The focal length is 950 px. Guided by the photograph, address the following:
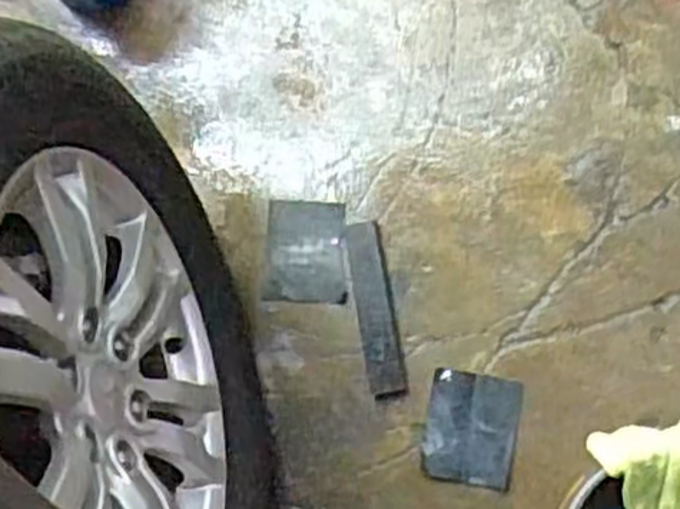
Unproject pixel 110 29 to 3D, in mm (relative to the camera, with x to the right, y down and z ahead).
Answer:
(-364, -358, 1492)

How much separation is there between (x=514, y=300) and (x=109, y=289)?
1.781 ft

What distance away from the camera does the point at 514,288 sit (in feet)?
4.155

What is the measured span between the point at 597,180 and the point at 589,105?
0.107 metres

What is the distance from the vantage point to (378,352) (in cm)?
125.7

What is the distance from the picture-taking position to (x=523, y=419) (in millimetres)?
1235

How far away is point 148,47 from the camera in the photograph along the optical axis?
4.771 feet

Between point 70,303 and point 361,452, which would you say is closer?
point 70,303

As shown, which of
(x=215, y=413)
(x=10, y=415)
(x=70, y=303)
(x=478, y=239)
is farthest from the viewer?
(x=478, y=239)

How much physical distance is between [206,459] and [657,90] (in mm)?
761

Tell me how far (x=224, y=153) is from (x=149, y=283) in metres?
0.355

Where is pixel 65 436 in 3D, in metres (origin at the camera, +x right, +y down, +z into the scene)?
(-0.249, 0.165, 0.849)

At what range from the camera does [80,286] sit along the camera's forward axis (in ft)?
3.042

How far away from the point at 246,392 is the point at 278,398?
0.346 feet

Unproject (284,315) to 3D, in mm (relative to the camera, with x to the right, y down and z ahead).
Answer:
(-77, 84, 1306)

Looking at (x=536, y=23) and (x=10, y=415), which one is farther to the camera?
(x=536, y=23)

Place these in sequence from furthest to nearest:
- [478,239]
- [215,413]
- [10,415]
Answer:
[478,239]
[215,413]
[10,415]

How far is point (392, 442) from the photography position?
4.098 feet

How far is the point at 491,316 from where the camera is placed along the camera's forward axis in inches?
49.69

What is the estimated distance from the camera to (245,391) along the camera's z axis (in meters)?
1.207

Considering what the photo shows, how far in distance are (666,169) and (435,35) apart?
1.199 feet

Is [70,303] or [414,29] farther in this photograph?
[414,29]

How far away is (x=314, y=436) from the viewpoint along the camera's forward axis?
1.281 meters
